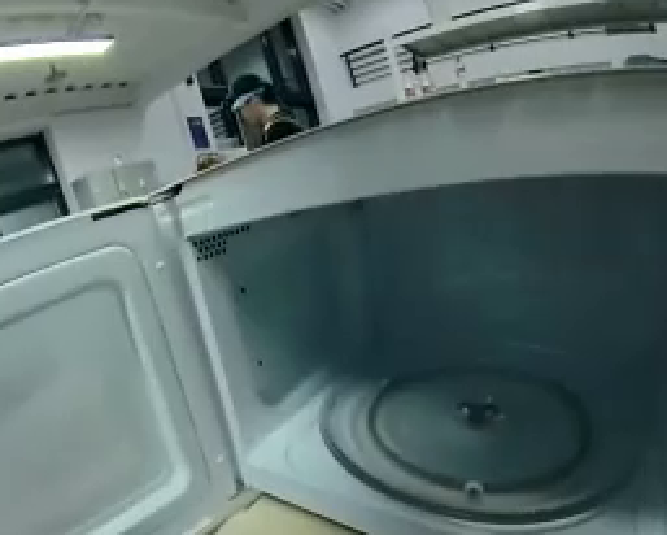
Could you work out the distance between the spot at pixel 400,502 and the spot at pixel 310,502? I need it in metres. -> 0.071 metres.
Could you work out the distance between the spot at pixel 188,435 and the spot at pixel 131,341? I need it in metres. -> 0.083 metres.
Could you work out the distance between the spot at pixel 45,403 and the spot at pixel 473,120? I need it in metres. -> 0.254 metres.
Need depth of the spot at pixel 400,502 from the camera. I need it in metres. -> 0.230 metres.
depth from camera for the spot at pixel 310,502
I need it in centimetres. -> 25.9 centimetres.
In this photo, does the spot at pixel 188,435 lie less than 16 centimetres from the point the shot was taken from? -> No.
